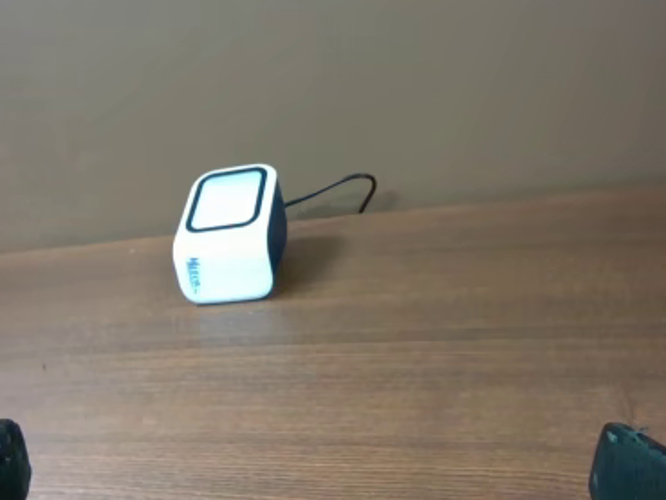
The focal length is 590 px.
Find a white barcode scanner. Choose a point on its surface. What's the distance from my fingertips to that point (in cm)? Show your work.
Where the fingertips would meet: at (309, 449), depth ~ 9.5 cm
White barcode scanner: at (233, 224), depth ~ 52.4 cm
Ahead = object depth - fingertip depth = 52.4 - 9.5 = 42.9 cm
Right of the fingertips ~ -6.8 cm
Down from the fingertips ~ -4.3 cm
Distance = sqrt(ahead**2 + right**2 + down**2) = sqrt(42.9**2 + (-6.8)**2 + (-4.3)**2) = 43.6 cm
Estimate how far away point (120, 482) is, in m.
0.358
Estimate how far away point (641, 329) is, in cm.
38.4
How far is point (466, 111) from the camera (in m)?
0.593
